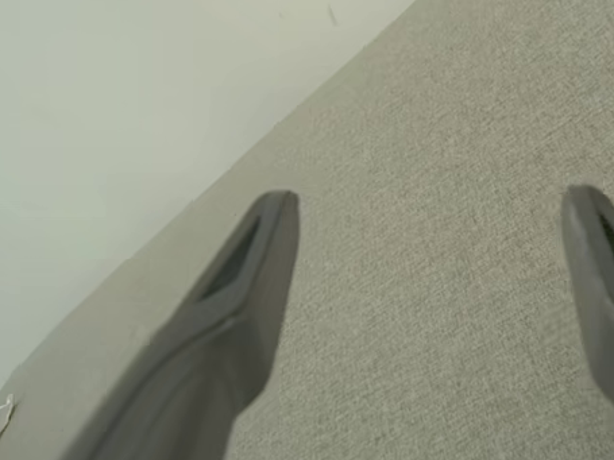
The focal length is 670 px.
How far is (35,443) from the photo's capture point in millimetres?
509

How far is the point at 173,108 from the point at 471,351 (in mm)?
529

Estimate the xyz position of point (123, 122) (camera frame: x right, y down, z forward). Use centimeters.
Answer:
(-17.7, -10.9, 70.0)

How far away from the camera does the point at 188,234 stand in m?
0.51

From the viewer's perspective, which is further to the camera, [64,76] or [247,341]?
[64,76]

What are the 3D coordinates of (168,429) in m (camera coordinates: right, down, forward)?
(-0.014, 0.021, 0.076)

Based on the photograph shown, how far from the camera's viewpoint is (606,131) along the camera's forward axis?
213mm

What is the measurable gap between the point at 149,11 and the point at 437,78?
1.246 ft

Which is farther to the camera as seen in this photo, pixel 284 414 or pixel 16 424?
pixel 16 424

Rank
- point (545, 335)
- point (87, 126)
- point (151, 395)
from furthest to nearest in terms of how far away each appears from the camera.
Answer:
1. point (87, 126)
2. point (545, 335)
3. point (151, 395)

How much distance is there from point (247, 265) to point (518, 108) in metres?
0.19

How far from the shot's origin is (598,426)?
0.561 feet

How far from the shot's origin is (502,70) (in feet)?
0.93

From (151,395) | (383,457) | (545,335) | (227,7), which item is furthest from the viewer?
(227,7)

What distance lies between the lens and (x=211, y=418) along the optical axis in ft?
0.27

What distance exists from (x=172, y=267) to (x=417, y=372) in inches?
11.46

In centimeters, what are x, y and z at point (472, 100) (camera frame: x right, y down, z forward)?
(7.5, -5.9, 29.0)

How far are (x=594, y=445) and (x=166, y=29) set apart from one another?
56.2 centimetres

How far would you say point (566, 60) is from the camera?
0.823ft

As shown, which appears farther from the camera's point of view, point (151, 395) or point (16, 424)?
point (16, 424)

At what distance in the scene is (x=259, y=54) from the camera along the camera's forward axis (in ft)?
2.11

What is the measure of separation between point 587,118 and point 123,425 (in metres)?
0.20

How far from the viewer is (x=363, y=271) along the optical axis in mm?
285
